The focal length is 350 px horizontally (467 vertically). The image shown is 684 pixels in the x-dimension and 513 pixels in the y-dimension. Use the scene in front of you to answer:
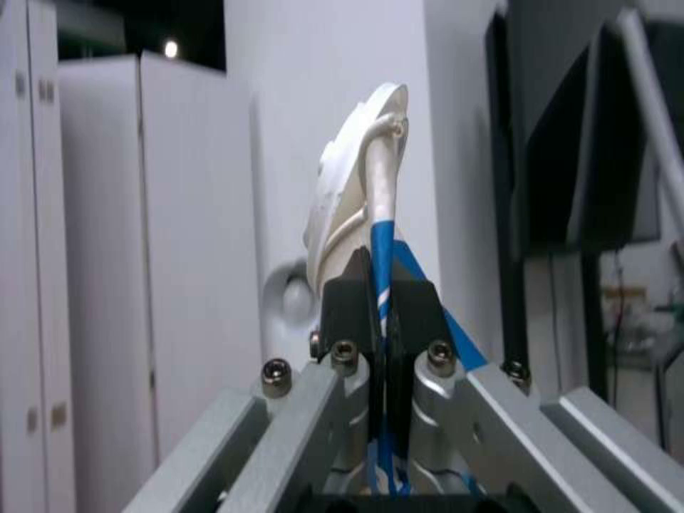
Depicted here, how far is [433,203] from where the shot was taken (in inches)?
30.12

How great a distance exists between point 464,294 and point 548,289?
401mm

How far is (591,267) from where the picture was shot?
1.08 m

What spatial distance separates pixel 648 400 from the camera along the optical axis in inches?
49.99

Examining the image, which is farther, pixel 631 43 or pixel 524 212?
pixel 631 43

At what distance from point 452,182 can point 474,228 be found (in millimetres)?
109

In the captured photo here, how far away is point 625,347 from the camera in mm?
1334

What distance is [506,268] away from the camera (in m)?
0.75

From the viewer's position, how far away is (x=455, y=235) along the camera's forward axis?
792 millimetres

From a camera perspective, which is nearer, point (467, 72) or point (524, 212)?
point (524, 212)

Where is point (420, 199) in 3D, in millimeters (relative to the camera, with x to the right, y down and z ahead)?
(176, -98, 789)

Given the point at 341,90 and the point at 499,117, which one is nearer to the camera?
the point at 499,117

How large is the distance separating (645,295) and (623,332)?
0.81 meters

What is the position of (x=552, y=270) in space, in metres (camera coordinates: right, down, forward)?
(0.634, 0.032, 1.042)

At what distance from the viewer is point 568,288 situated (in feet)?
3.62

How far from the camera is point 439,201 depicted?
2.524 ft

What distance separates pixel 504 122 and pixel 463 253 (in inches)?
9.11
